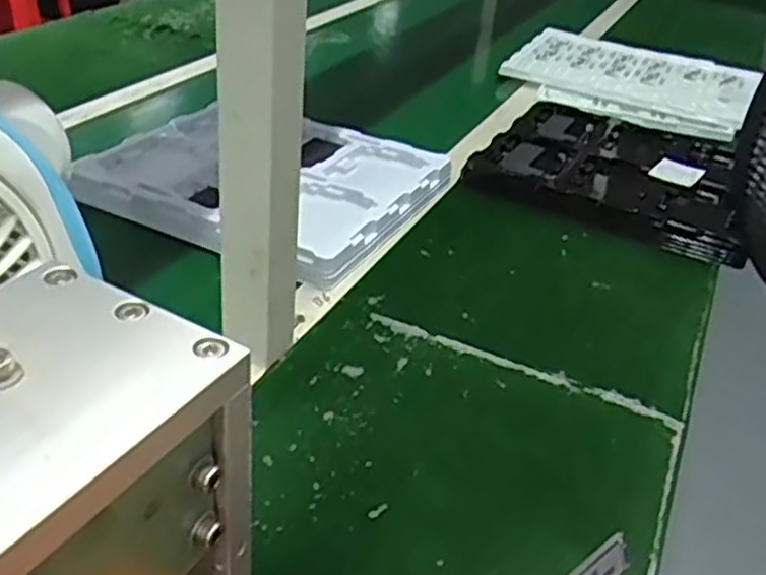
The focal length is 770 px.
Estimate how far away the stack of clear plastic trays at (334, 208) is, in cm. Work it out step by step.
Endpoints: (81, 157), (389, 238)
Real span ≈ 34.1 cm
Span in pixels = √((389 − 81)² + (238 − 157)²) = 318 px
Depth = focal length × real span ÷ span in pixels = 770 × 34.1 ÷ 318 = 82.6 cm
